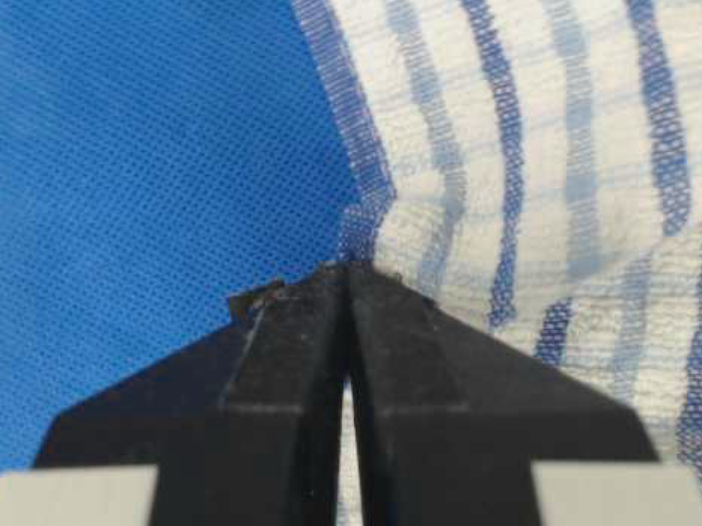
How do the surface at (564,166) and the surface at (100,425) compare, which is closer to the camera? -> The surface at (100,425).
How do the surface at (627,151) and the surface at (170,436) compare, which is closer to the camera? -> The surface at (170,436).
How do the surface at (67,434) and the surface at (521,330) compare, which is closer to the camera? -> The surface at (67,434).
So how far away from us is the surface at (312,145) in this picture (mm)? Roughly is fine. Write numbers in words. -> One hundred seventy-three millimetres.
Using depth, how far is the surface at (521,330) from the surface at (170,436) (mm)? Roughly is fine. Write numbers in words. -> Ninety-three millimetres.
